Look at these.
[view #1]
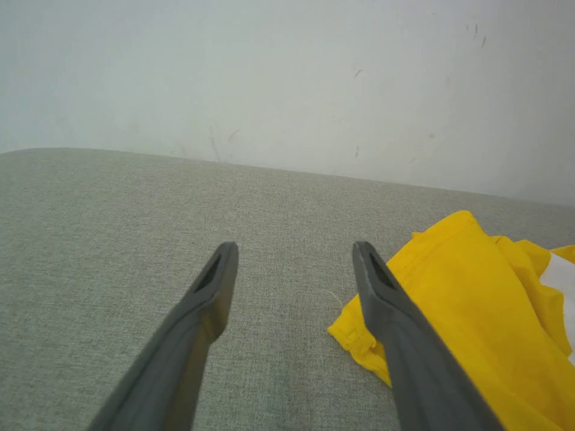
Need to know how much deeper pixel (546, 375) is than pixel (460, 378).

approx. 9.2 centimeters

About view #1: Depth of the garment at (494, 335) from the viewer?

approx. 16.8 centimeters

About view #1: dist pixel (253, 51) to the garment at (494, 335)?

approx. 47.2 centimeters

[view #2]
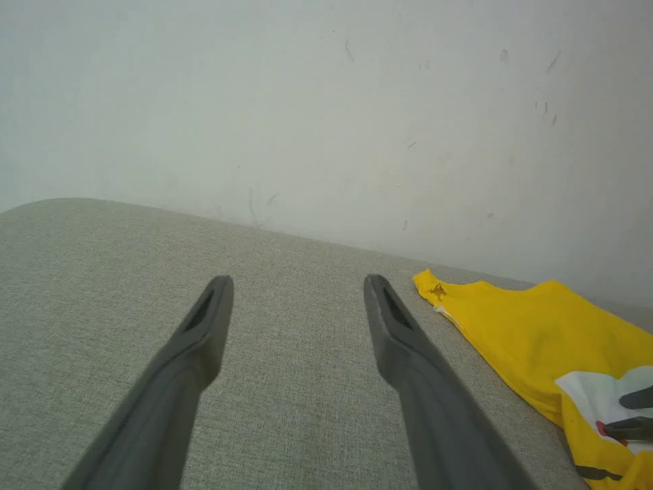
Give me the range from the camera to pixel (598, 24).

approx. 41.2 centimeters

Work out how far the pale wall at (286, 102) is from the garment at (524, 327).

approx. 41.2 centimeters

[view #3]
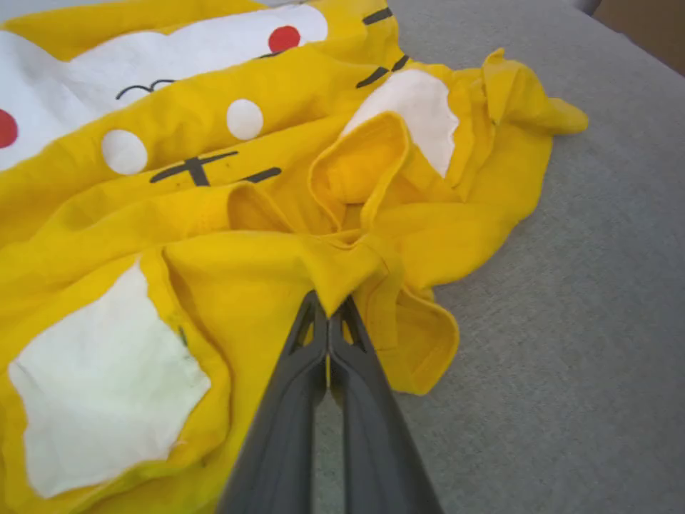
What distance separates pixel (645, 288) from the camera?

approx. 19.7 centimeters

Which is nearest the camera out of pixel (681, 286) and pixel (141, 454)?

pixel (141, 454)

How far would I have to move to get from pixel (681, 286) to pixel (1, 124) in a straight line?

approx. 38.3 centimeters

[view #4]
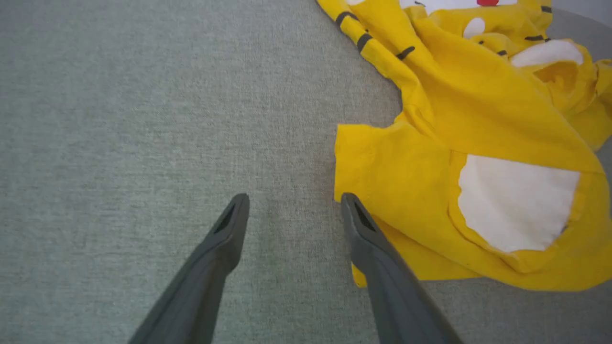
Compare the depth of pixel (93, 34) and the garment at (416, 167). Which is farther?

pixel (93, 34)

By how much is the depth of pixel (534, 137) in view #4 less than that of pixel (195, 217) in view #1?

14.8 centimeters

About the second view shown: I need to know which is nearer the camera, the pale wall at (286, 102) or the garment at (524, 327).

the garment

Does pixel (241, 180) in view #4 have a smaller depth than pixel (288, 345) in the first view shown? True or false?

true

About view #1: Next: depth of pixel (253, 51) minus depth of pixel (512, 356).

approx. 30.0 centimeters

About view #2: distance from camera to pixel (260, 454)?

approx. 18.8 centimeters

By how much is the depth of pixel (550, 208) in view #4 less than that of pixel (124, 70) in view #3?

7.0 centimeters

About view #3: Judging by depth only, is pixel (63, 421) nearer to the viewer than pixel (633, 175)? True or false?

true

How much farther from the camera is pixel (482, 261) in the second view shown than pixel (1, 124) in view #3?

42.3 centimeters

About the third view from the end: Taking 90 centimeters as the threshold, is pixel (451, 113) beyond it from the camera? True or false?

false

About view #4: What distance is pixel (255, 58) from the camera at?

approx. 17.8 centimeters

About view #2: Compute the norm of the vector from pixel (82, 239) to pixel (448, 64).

approx. 49.5 centimeters

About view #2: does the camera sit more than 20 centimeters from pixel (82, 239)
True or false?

true

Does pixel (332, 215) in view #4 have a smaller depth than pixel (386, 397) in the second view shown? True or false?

true

